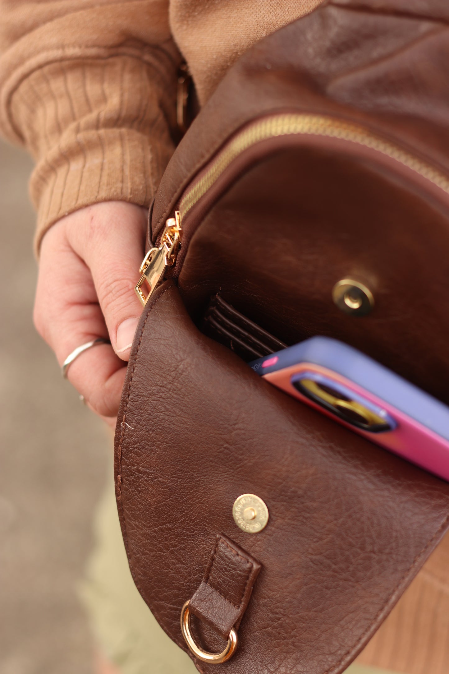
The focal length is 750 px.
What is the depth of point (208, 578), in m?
0.269
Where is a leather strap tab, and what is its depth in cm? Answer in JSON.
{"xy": [225, 586], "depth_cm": 26.4}
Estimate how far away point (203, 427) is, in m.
0.264
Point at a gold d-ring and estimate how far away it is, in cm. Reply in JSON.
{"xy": [204, 653], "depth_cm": 27.0}
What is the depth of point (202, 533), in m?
0.269
